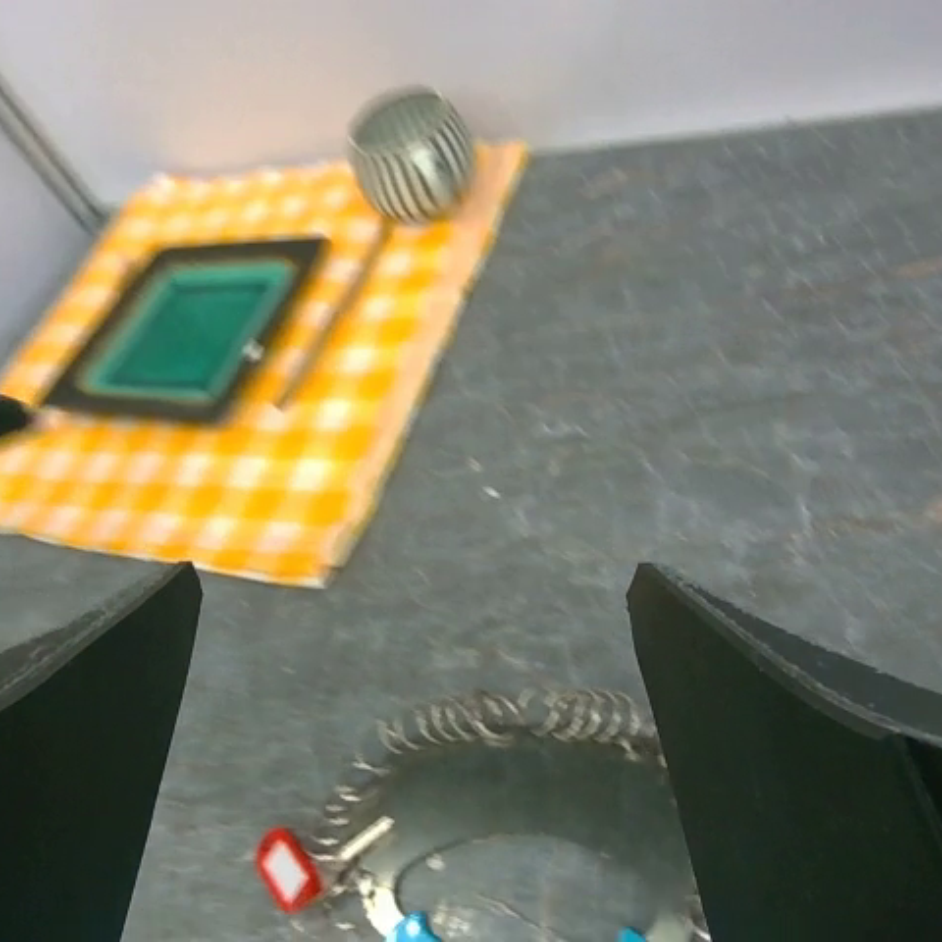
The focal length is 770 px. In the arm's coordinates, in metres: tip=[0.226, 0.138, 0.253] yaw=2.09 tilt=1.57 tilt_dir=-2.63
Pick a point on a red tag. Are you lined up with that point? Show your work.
Red tag: pixel (283, 864)
Where the gripper would land if lowered straight down: (622, 869)
Offset right in the image: about -0.155 m
Offset up in the image: about 0.015 m
Image right, in the arm's axes = (cos(yaw), sin(yaw)) = (cos(2.09), sin(2.09)) = (-0.496, 0.868)
Image up, in the arm's axes = (-sin(yaw), cos(yaw)) = (-0.868, -0.496)
Move = offset right * image right + offset up * image up = -0.155 * (-0.496, 0.868) + 0.015 * (-0.868, -0.496) = (0.064, -0.142) m
New position = tip + move = (0.226, 0.138) + (0.064, -0.142) = (0.290, -0.004) m
Length of the move = sqrt(0.064^2 + (-0.142)^2) = 0.156 m
Lined up (within 0.02 m)? 0.156 >= 0.02, so no
